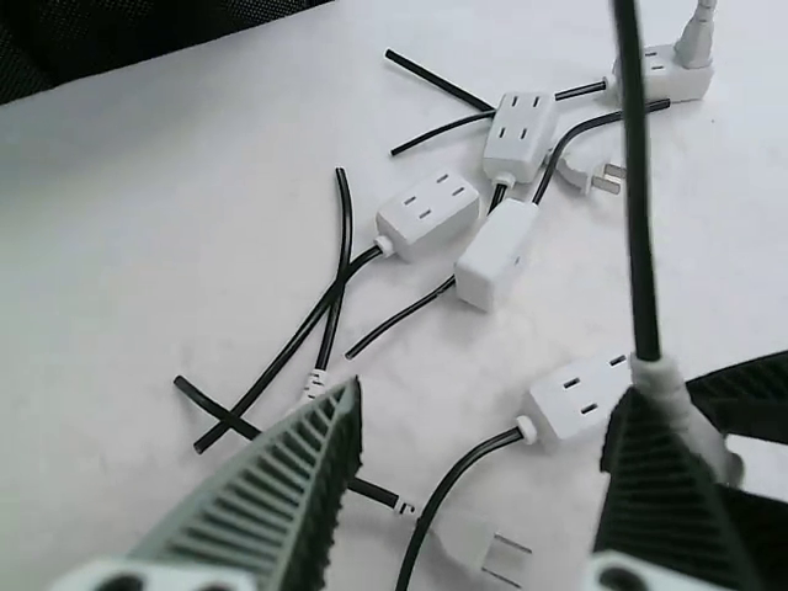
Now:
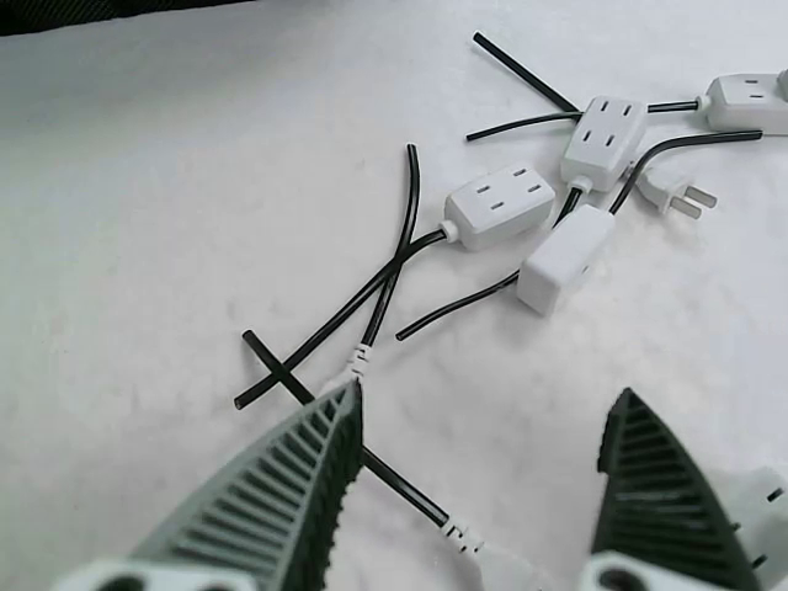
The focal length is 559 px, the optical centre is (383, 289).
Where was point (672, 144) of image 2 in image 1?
[585, 127]
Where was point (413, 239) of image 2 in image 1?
[351, 259]
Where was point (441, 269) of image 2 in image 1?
[381, 284]
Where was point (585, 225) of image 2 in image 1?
[510, 219]
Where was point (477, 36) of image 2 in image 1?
[388, 53]
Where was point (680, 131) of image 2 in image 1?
[592, 112]
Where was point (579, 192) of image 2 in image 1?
[504, 187]
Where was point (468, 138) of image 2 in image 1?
[393, 152]
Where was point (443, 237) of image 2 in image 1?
[379, 252]
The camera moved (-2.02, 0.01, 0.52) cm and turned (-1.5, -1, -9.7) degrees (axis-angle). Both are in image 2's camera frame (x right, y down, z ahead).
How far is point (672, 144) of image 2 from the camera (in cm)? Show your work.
Match in image 1: (585, 127)
Lens distortion: small
With the camera's turn undone = (585, 127) rotated by (1.5, 1, 9.7) degrees = (624, 148)
Disparity in x = 624 − 672 = -48 px
Pixels from centre = 624 − 383 = 241 px
Depth = (focal length × move right − pixels from centre × move ahead) / disparity = (559 × (-2.02) − 241 × 0.52) / (-48) = (-1129.18 − 125.32) / (-48) = -1254.5 / (-48) = 26.1 cm
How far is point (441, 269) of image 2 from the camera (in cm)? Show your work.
Match in image 1: (381, 284)
Lens distortion: small
With the camera's turn undone = (381, 284) rotated by (1.5, 1, 9.7) degrees = (393, 270)
Disparity in x = 393 − 441 = -48 px
Pixels from centre = 393 − 383 = 10 px
Depth = (focal length × move right − pixels from centre × move ahead) / disparity = (559 × (-2.02) − 10 × 0.52) / (-48) = (-1129.18 − 5.2) / (-48) = -1134.38 / (-48) = 23.6 cm
